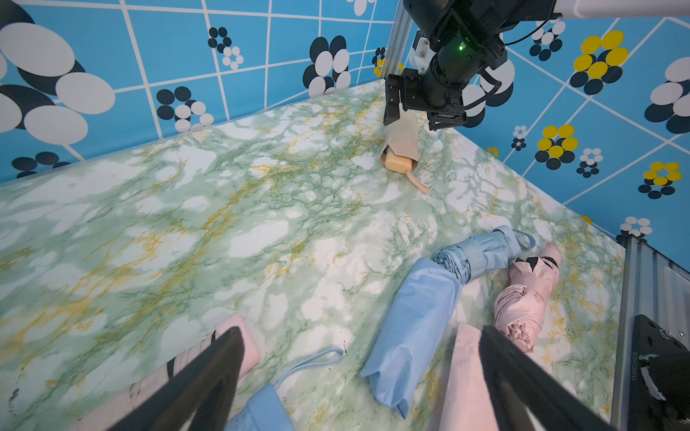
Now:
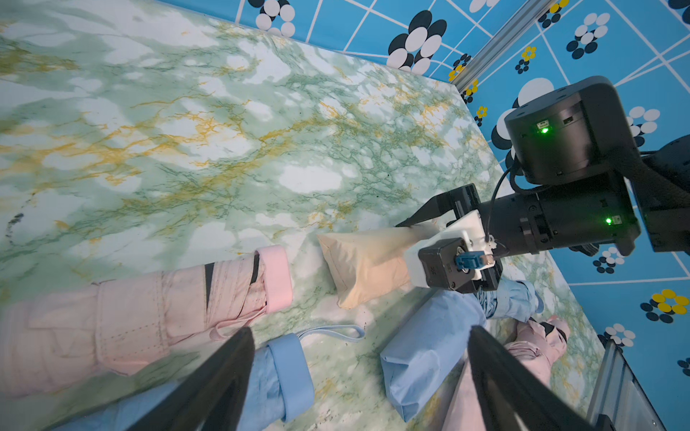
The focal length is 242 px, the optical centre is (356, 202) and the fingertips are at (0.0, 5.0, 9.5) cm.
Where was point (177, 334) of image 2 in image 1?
out of view
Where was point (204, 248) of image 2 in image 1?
[174, 345]
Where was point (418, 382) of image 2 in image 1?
[400, 379]
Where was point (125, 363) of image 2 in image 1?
out of view
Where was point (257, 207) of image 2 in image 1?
[213, 288]
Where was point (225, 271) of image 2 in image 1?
[185, 359]
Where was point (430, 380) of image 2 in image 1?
[409, 372]
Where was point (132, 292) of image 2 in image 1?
[106, 413]
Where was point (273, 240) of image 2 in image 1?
[235, 309]
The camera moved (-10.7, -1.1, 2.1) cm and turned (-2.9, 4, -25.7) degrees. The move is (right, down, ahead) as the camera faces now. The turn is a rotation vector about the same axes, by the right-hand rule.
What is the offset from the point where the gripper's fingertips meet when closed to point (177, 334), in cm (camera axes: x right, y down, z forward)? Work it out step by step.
Same point in image 1: out of view, so can't triangulate
Estimated depth: about 16.2 cm
Right of the camera: about -12.0 cm
Down from the camera: about 8.3 cm
From the fingertips = (right, down, depth) - fingertips = (-12.0, 8.3, 16.2) - (0.0, 5.0, 9.5) = (-12.0, 3.3, 6.7) cm
Between the fingers? no
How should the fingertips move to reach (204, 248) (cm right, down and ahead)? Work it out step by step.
Same point in image 1: (174, 345)
Lens distortion: small
With the camera's turn undone = (174, 345) rotated by (2.9, -4, 25.7) degrees = (106, 238)
Disparity in x = 106 - 204 = -98 px
Pixels from centre = 106 - 356 = -250 px
Depth = (focal length * move right - pixels from centre * move ahead) / disparity = (242 * (-10.7) - (-250) * 2.1) / (-98) = (-2589.4 - (-525)) / (-98) = -2064.4 / (-98) = 21.1 cm
Right of the camera: about -13.4 cm
Down from the camera: about 3.7 cm
From the fingertips = (right, down, depth) - fingertips = (-13.4, 3.7, 21.1) - (0.0, 5.0, 9.5) = (-13.4, -1.3, 11.6) cm
Between the fingers? no
